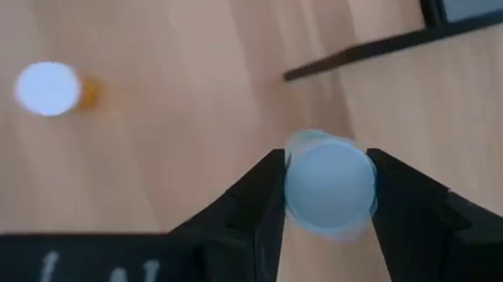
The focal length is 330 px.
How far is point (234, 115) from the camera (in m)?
0.37
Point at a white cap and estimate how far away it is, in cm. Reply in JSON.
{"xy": [47, 86], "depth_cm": 26.8}
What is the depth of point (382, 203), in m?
0.09
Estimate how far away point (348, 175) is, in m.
0.09
